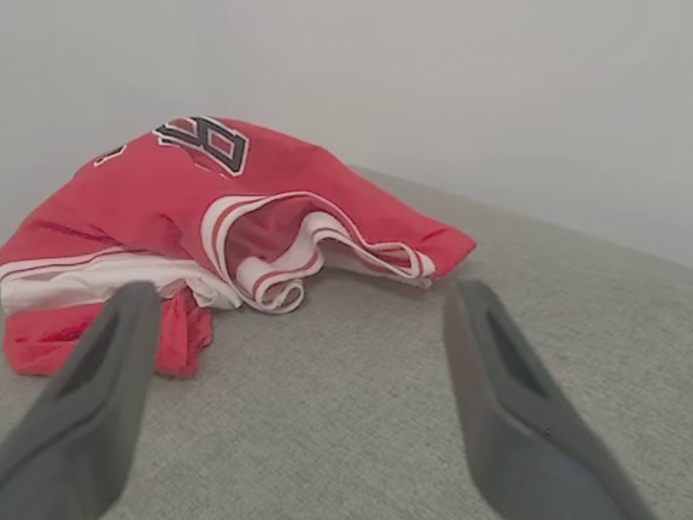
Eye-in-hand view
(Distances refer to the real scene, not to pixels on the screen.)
Straight-line distance, the point at (x=264, y=486) to the point at (x=63, y=135): 81.1cm.
Measured from the camera, the closer of the point at (x=430, y=310) and the point at (x=74, y=67) is the point at (x=430, y=310).
As for the point at (x=233, y=291) and the point at (x=264, y=486), the farther away is the point at (x=233, y=291).
Between the point at (x=269, y=432) and the point at (x=63, y=135), the one that comes first in depth is the point at (x=269, y=432).
